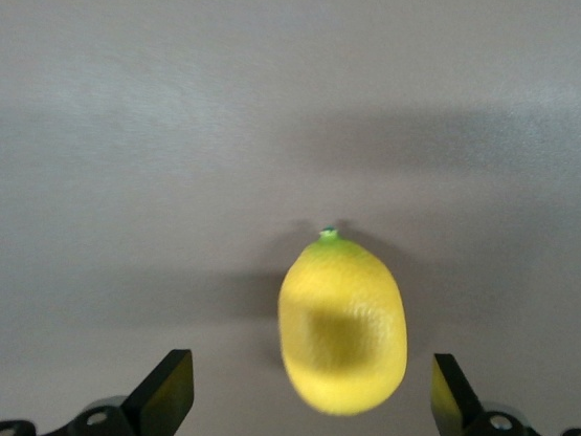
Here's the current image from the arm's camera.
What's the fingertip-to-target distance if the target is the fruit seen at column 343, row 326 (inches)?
1.0

